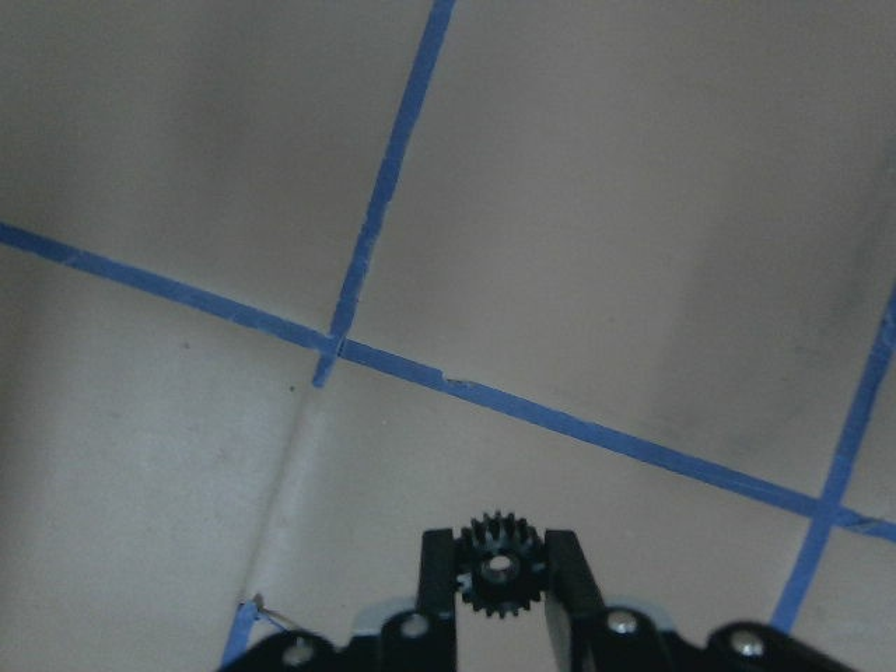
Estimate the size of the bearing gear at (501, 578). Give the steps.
True size ~ 2.2 cm
Edges: (498, 511), (503, 616)
Apparent size = sqrt((503 - 498)**2 + (616 - 511)**2) = 105 px
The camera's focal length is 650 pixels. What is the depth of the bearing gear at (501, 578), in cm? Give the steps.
Depth = focal length * true size / apparent size = 650 * 2.2 / 105 = 13.6 cm
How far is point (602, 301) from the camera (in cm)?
30.8
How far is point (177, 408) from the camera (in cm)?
32.7
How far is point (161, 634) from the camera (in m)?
0.33
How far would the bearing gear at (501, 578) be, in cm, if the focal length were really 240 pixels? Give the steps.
Depth = focal length * true size / apparent size = 240 * 2.2 / 105 = 5.0 cm
